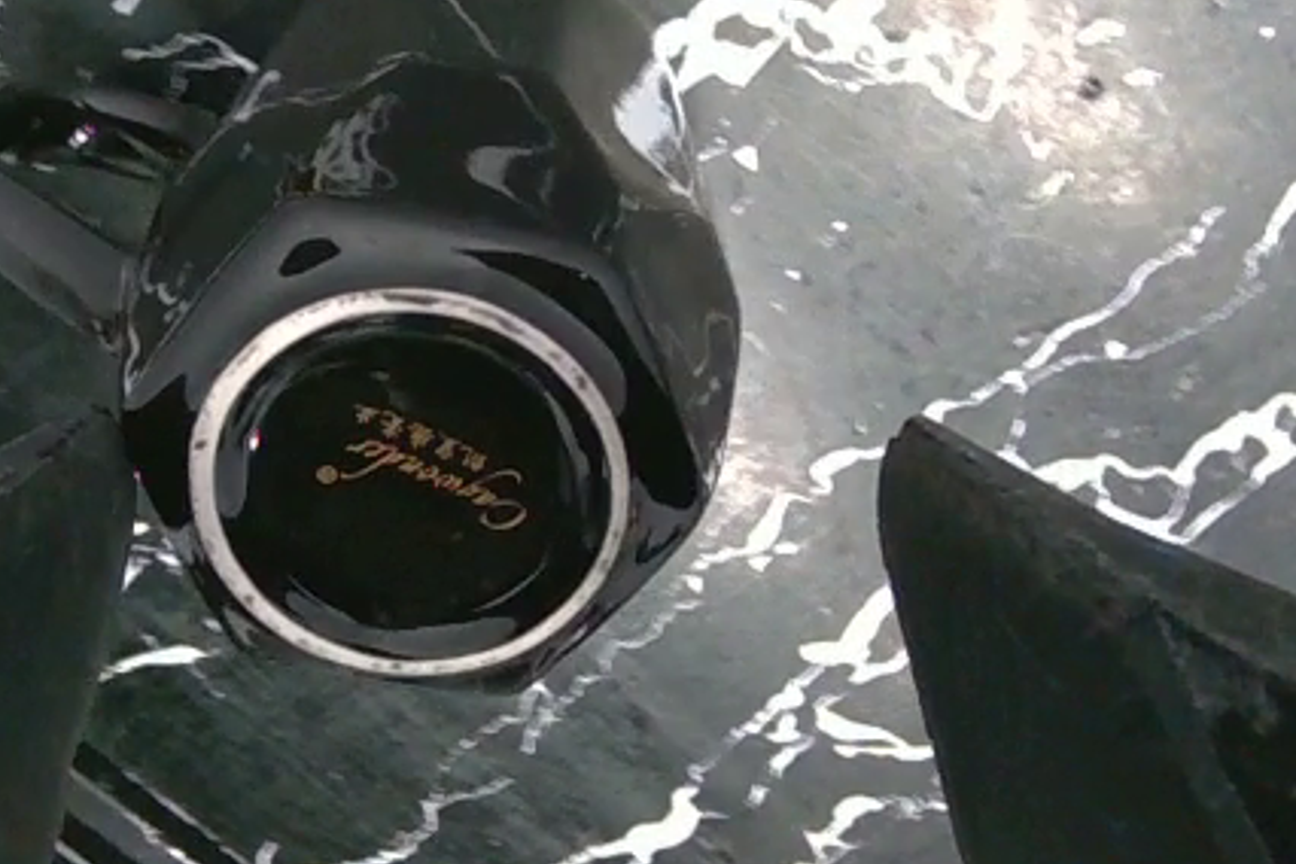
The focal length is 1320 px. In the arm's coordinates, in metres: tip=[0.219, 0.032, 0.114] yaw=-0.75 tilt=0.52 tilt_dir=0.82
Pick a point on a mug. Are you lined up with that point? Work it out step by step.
Mug: pixel (409, 314)
Going straight down, the gripper lands at: (503, 440)
Offset right in the image ≈ -0.009 m
Offset up in the image ≈ 0.020 m
Image right, in the arm's axes = (cos(yaw), sin(yaw)) = (cos(-0.75), sin(-0.75)) = (0.732, -0.682)
Image up, in the arm's axes = (-sin(yaw), cos(yaw)) = (0.682, 0.732)
Move = offset right × image right + offset up × image up = -0.009 × (0.732, -0.682) + 0.020 × (0.682, 0.732) = (0.007, 0.021) m
New position = tip + move = (0.219, 0.032) + (0.007, 0.021) = (0.226, 0.053) m
Distance to move = √(0.007² + 0.021²) = 0.022 m
Lined up (within 0.02 m)? 0.022 ≥ 0.02, so no
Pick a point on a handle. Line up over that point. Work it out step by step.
Handle: pixel (114, 132)
Going straight down, the gripper lands at: (503, 440)
Offset right in the image ≈ -0.070 m
Offset up in the image ≈ 0.013 m
Image right, in the arm's axes = (cos(yaw), sin(yaw)) = (cos(-0.75), sin(-0.75)) = (0.732, -0.682)
Image up, in the arm's axes = (-sin(yaw), cos(yaw)) = (0.682, 0.732)
Move = offset right × image right + offset up × image up = -0.070 × (0.732, -0.682) + 0.013 × (0.682, 0.732) = (-0.042, 0.057) m
New position = tip + move = (0.219, 0.032) + (-0.042, 0.057) = (0.177, 0.089) m
Distance to move = √((-0.042)² + 0.057²) = 0.071 m
Lined up before moving (within 0.02 m)? 0.071 ≥ 0.02, so no
